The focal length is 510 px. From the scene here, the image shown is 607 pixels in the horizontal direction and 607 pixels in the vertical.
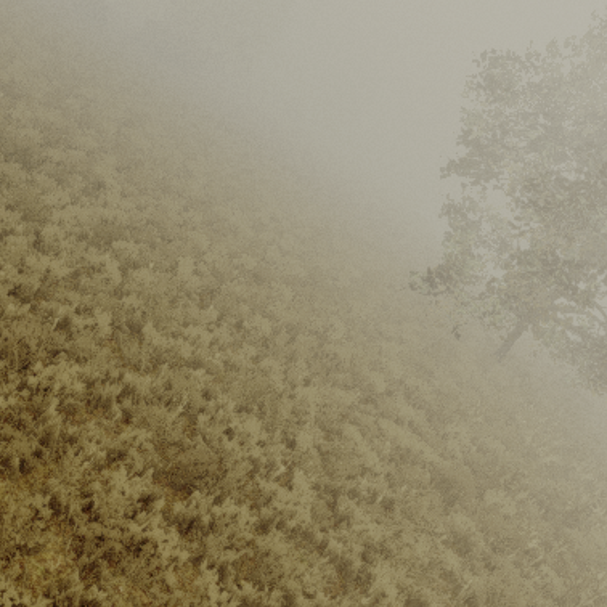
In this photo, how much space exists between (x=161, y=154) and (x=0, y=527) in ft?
51.5

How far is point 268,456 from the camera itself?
23.6ft

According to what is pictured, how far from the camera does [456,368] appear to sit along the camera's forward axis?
1558 cm

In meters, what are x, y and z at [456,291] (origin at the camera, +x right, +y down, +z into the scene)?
(4.48, -0.34, 16.24)

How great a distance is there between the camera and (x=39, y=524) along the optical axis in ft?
13.4

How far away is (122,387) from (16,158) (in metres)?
7.50

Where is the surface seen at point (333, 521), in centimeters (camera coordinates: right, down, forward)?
(35, 284, 671)

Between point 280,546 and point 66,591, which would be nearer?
point 66,591

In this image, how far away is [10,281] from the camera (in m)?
7.02

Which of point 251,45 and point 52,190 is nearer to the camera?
point 52,190

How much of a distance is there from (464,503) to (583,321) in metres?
7.30

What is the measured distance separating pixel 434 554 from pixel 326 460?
6.49ft

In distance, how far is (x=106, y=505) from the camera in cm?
490

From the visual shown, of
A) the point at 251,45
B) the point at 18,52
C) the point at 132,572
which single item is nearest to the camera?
the point at 132,572

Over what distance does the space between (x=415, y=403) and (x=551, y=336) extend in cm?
666

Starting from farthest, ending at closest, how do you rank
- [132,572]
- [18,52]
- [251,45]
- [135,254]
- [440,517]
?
[251,45], [18,52], [135,254], [440,517], [132,572]

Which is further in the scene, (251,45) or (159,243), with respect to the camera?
(251,45)

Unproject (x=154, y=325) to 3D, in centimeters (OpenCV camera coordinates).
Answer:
(-253, 37, 841)

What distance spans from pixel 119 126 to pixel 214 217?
238 inches

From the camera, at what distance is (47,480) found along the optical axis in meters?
5.03

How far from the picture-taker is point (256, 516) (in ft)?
20.0
